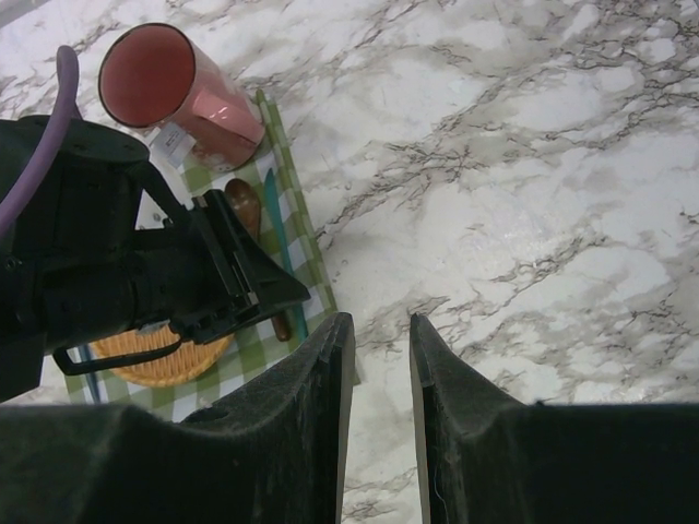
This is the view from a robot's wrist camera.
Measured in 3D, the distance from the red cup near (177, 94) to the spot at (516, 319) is 0.325 meters.
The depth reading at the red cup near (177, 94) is 0.374 meters.
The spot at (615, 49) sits 0.393 meters from the camera.
